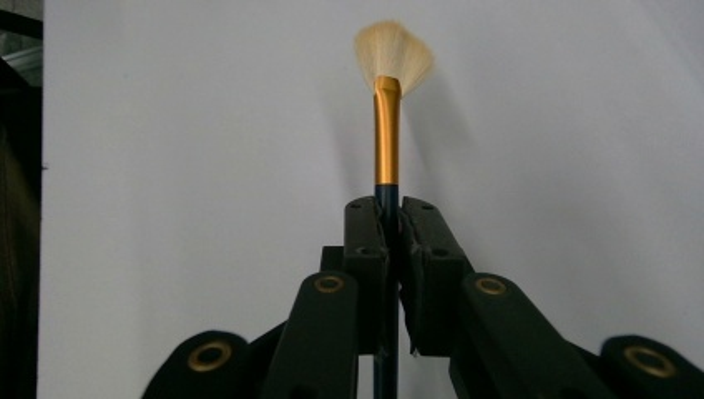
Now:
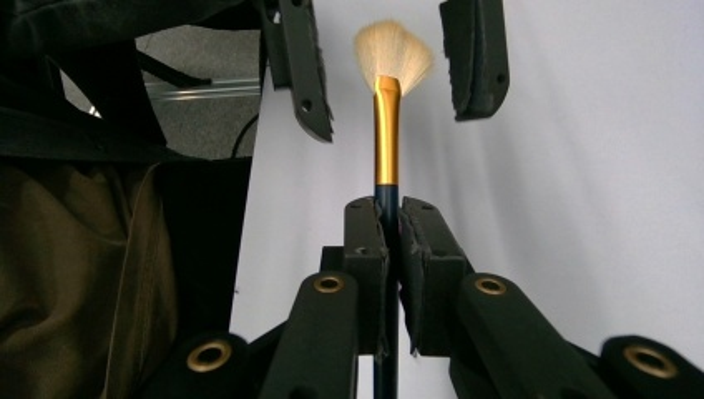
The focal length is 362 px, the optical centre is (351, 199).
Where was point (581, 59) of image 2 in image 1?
out of view
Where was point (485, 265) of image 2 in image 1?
[337, 46]
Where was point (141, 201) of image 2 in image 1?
out of view
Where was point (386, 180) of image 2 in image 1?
moved
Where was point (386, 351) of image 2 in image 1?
on the gripper
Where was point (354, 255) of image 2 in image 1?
on the gripper
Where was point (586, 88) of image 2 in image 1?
out of view
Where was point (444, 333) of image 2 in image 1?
on the gripper
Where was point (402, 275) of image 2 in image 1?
on the gripper
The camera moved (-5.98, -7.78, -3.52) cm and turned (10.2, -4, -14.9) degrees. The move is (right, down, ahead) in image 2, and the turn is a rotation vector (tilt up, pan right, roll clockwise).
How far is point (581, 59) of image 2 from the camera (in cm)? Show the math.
Same point in image 1: out of view, so can't triangulate
Depth ≈ 29.8 cm
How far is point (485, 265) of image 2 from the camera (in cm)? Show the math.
Same point in image 1: (337, 46)
Lens distortion: small
Corrected for the turn = (337, 46) rotated by (-10.2, 4, 14.9) degrees = (392, 121)
Shift in y = 121 - 265 = -144 px
Pixels from centre = 121 - 199 = -78 px
Depth = (focal length * move down - pixels from centre * move ahead) / shift = (362 * (-7.78) - (-78) * (-3.52)) / (-144) = (-2816.36 - 274.56) / (-144) = -3090.92 / (-144) = 21.5 cm
